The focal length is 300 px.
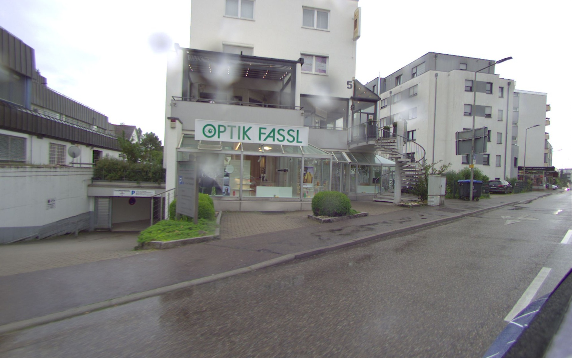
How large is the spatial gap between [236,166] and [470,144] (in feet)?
52.8

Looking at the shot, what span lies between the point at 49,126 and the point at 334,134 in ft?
68.2

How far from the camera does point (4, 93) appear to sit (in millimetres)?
17800

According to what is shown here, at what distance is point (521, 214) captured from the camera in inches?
509

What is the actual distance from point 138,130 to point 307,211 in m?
78.9

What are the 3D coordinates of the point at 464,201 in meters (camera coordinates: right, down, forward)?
(10.89, 1.50, 17.61)

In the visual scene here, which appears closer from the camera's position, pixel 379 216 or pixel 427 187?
pixel 379 216

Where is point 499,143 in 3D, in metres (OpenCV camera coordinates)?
(27.63, -3.99, 37.61)

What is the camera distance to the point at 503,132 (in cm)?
3801

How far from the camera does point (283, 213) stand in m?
12.1

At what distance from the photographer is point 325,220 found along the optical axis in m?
9.02

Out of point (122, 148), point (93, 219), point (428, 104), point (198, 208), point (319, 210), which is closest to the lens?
point (198, 208)

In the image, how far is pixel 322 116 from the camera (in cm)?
2321

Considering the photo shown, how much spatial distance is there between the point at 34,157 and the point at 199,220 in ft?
65.1

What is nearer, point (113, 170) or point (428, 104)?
point (113, 170)

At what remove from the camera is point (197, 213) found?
7.08 meters

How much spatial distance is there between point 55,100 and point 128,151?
1710 centimetres

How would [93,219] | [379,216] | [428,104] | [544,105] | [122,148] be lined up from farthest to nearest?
[544,105] > [428,104] > [122,148] > [93,219] > [379,216]

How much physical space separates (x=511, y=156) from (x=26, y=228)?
4822 centimetres

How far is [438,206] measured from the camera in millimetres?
14511

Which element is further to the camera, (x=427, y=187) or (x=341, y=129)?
(x=341, y=129)

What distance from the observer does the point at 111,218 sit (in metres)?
22.2

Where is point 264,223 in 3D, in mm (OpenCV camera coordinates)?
(-511, 1342, 8720)
